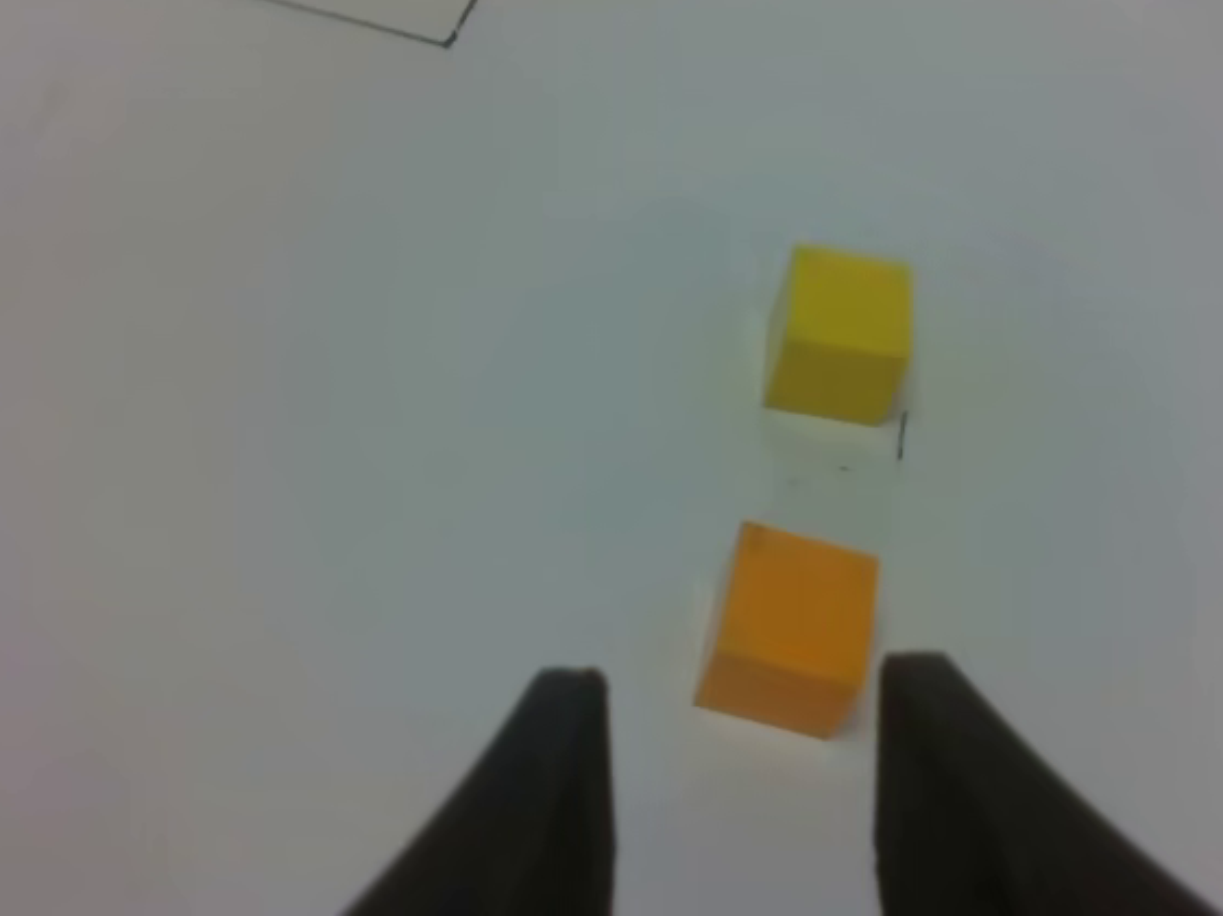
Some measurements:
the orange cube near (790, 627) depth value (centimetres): 35
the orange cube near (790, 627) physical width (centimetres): 4
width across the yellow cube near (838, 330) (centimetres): 4
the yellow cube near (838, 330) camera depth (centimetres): 42
